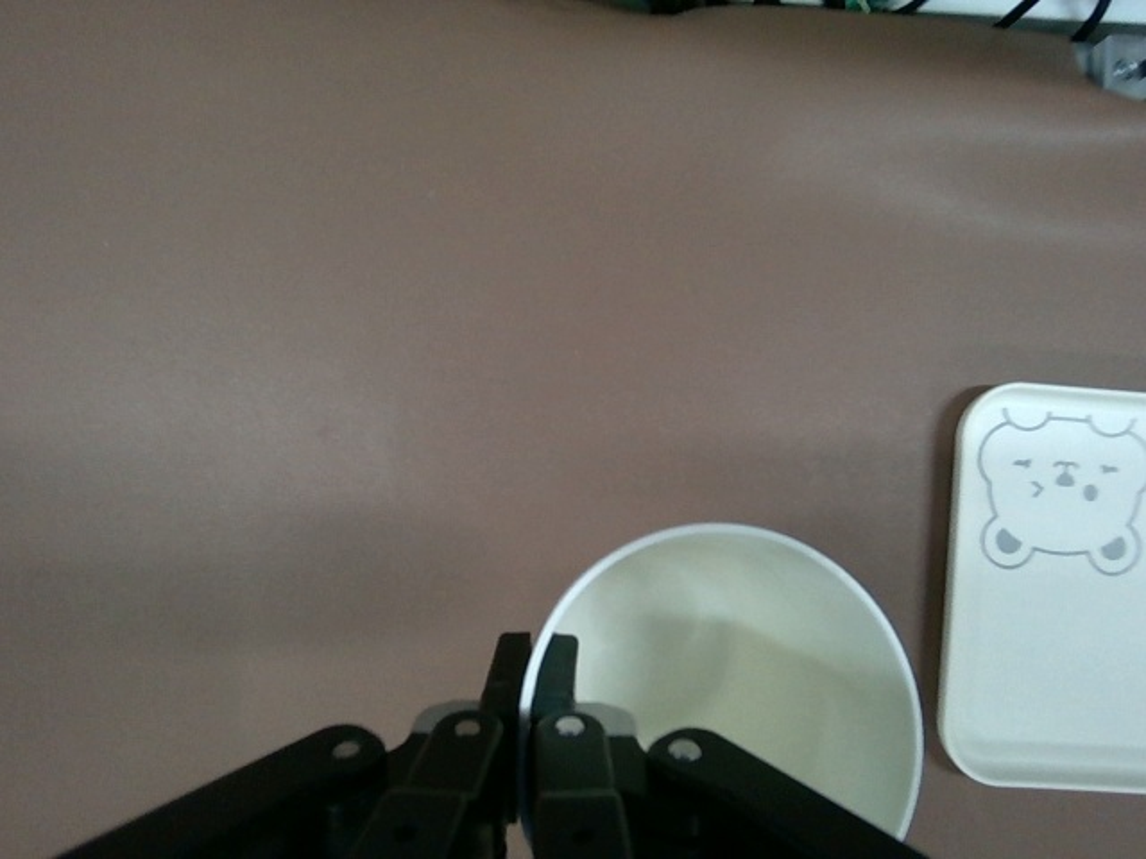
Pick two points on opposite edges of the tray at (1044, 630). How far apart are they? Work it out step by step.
Physical size ≈ 22.1 cm
Edge pixels: (1042, 385), (1042, 786)
Size in pixels = 786 − 385 = 401 px
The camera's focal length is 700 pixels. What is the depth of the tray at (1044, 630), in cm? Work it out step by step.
Depth = focal length × physical size ÷ size in pixels = 700 × 22.1 ÷ 401 = 38.6 cm
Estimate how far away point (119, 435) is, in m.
0.367
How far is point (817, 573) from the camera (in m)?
0.159
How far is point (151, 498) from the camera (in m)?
0.367
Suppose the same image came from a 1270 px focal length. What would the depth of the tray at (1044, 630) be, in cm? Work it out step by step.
Depth = focal length × physical size ÷ size in pixels = 1270 × 22.1 ÷ 401 = 70.0 cm
